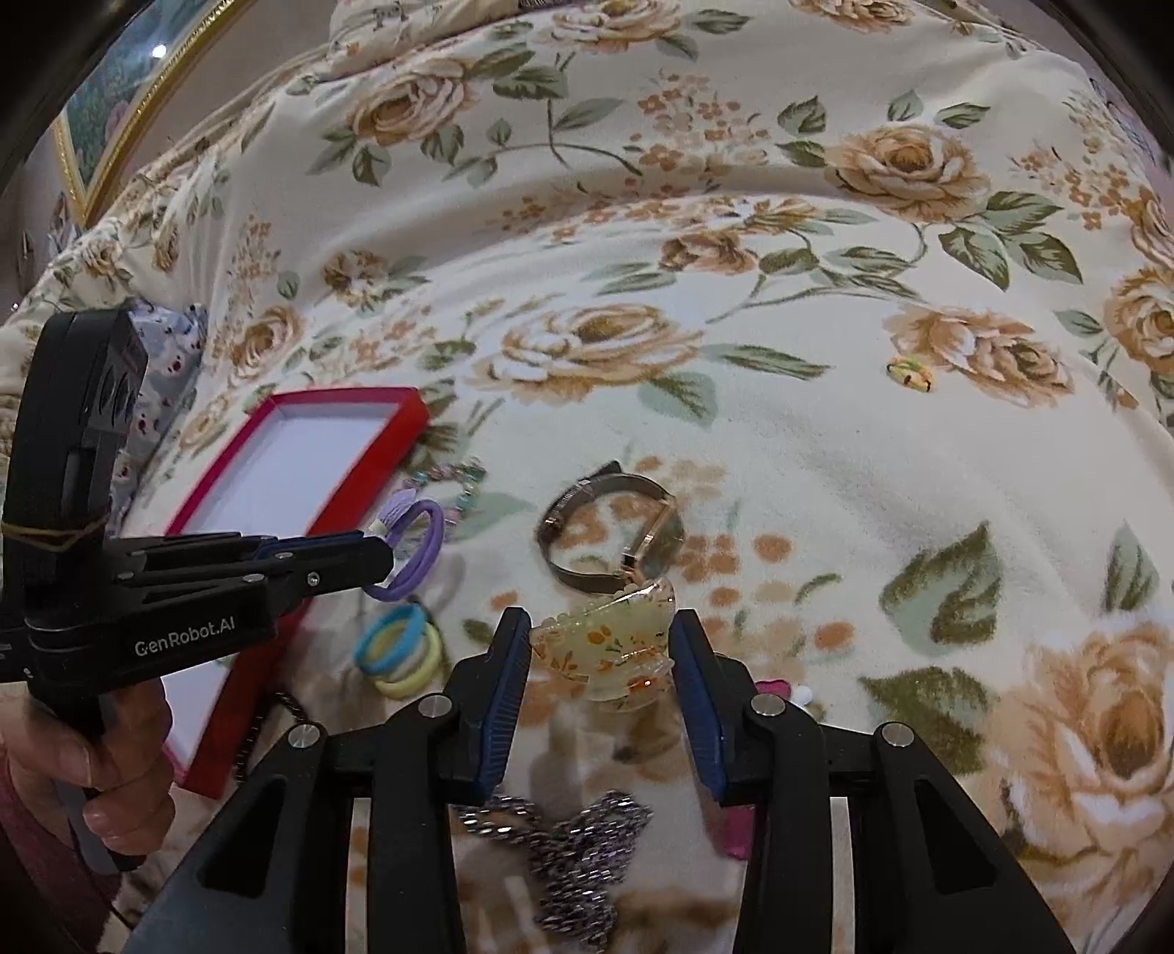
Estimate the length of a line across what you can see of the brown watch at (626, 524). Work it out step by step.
Physical size ≈ 5.9 cm
Edges: (550, 568), (673, 497)
Size in pixels = √((673 − 550)² + (568 − 497)²) = 142 px
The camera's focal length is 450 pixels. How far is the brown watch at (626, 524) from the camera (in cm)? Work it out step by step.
Depth = focal length × physical size / size in pixels = 450 × 5.9 / 142 = 18.7 cm
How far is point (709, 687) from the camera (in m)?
0.08
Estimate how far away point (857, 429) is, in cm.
18.9
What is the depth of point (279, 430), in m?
0.35
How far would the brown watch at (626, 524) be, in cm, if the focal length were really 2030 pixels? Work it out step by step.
Depth = focal length × physical size / size in pixels = 2030 × 5.9 / 142 = 84.3 cm
